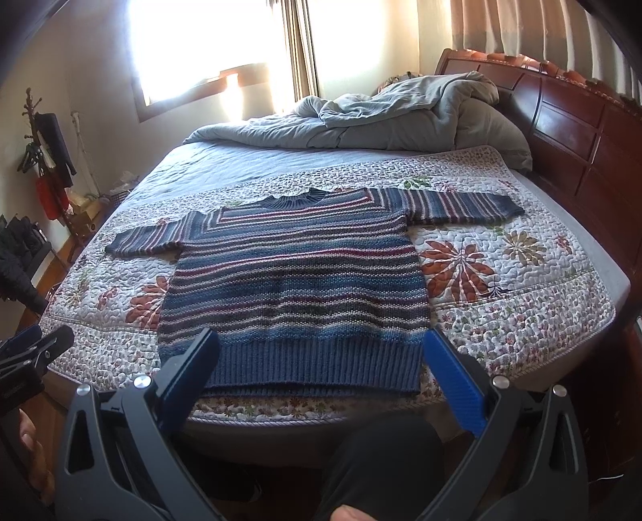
Question: depth from camera for the spot at pixel [301, 143]
Options: 33.2 cm | 105.0 cm | 18.7 cm | 59.1 cm
Answer: 105.0 cm

Question: depth from camera for the spot at pixel [116, 205]
Options: 281.6 cm | 180.6 cm
Answer: 180.6 cm

Question: depth from camera for the spot at pixel [333, 315]
Options: 70.2 cm | 38.1 cm
Answer: 38.1 cm

